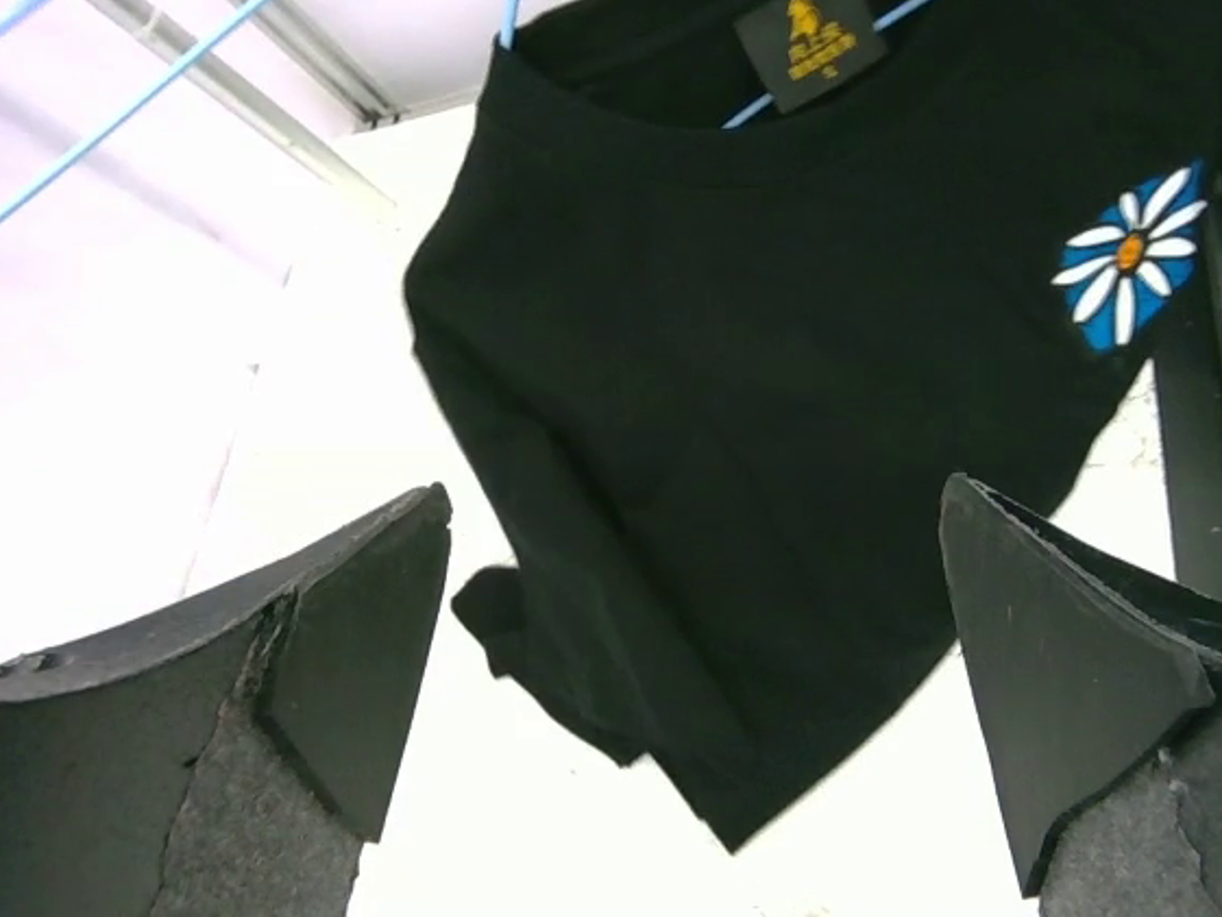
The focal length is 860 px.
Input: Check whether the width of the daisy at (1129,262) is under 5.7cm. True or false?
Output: False.
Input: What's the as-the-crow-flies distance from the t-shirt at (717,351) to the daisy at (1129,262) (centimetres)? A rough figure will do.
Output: Around 19cm, point to point.
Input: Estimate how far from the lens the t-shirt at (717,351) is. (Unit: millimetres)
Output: 381mm, roughly.
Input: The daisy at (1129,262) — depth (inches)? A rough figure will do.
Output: Maybe 15in.
